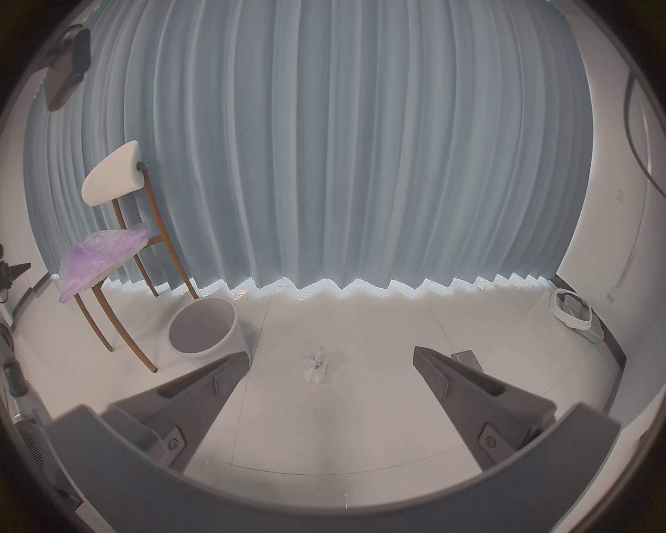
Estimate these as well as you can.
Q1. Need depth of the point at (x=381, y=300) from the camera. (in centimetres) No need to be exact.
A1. 86 centimetres

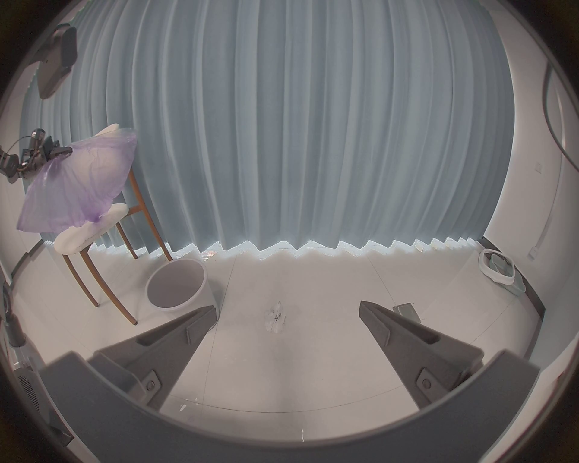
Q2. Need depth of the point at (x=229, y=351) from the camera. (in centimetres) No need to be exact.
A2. 45 centimetres

